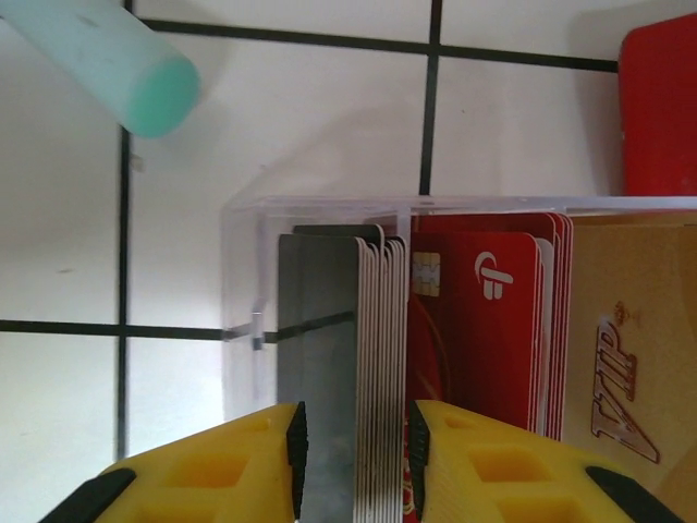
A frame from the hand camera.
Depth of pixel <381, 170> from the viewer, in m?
0.145 m from the camera.
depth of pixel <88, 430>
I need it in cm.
Approximately 14.6 cm.
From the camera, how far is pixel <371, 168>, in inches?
I'd estimate 5.7 in.
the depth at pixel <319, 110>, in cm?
The camera is 14.3 cm from pixel <319, 110>.
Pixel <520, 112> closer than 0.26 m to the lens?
yes
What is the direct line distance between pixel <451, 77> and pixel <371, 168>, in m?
Straight line: 0.041 m.
